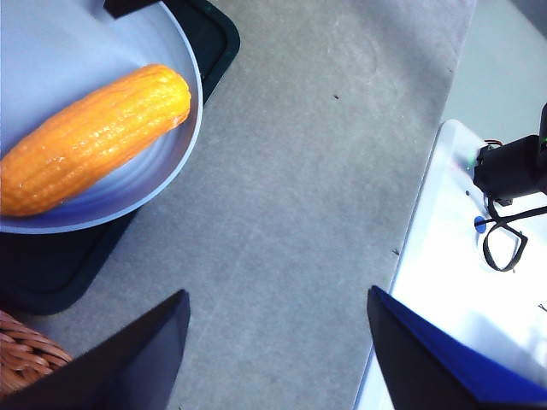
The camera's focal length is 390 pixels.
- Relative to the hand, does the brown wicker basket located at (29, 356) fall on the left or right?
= left
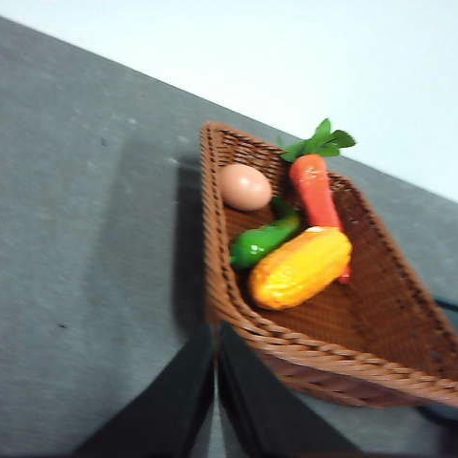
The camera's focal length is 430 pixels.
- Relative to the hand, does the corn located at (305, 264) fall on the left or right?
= right
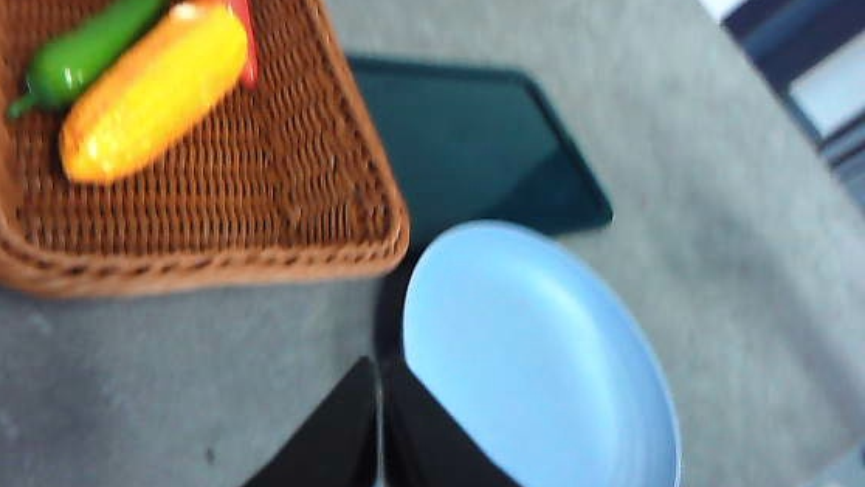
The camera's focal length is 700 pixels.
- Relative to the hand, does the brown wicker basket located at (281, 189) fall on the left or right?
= left
